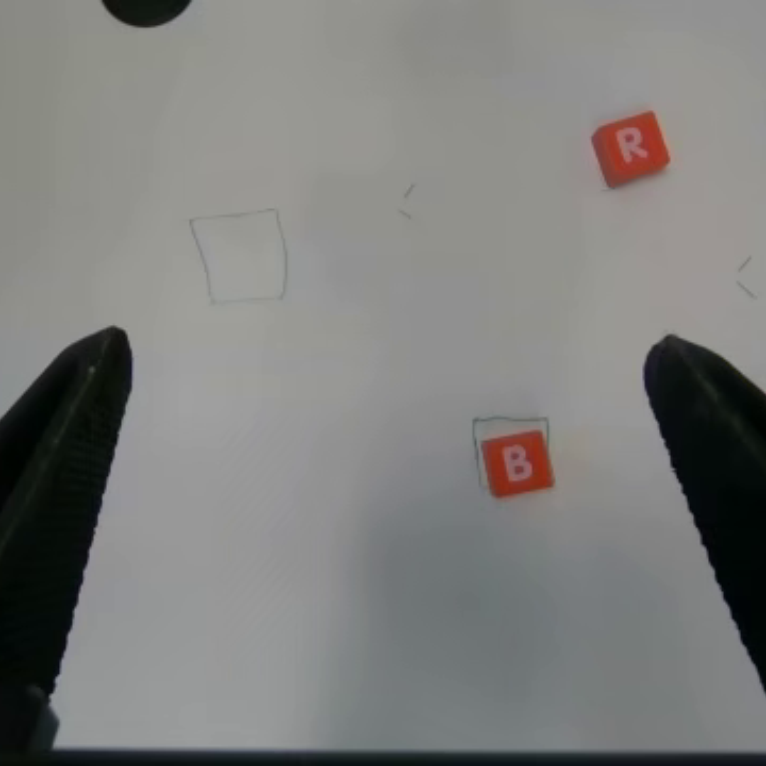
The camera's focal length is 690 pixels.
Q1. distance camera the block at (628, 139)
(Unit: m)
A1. 0.353 m

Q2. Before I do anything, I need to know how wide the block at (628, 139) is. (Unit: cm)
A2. 3.3 cm

